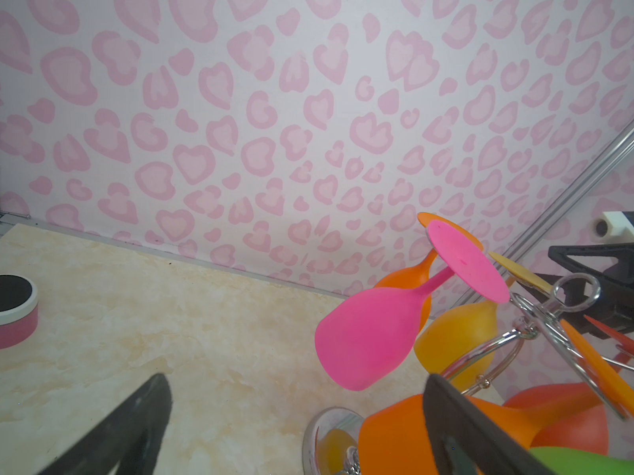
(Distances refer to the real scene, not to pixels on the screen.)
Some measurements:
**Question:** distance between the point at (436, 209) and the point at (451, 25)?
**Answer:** around 358 mm

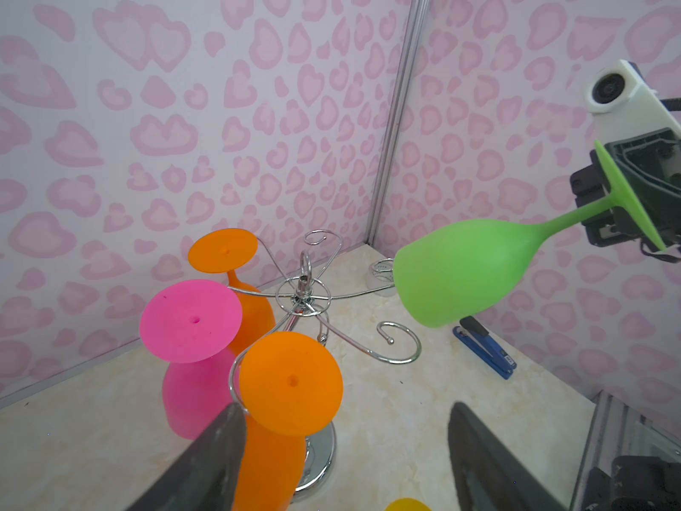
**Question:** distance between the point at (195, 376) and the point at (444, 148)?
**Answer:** around 763 mm

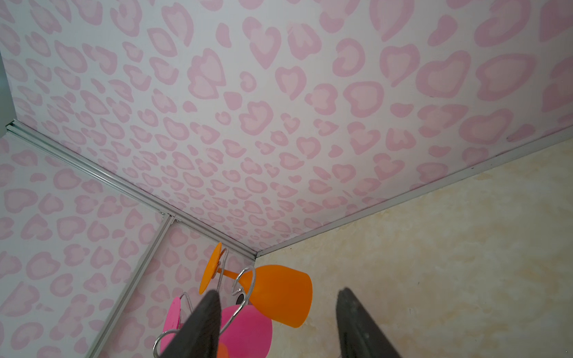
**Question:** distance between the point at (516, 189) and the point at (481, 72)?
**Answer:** around 186 mm

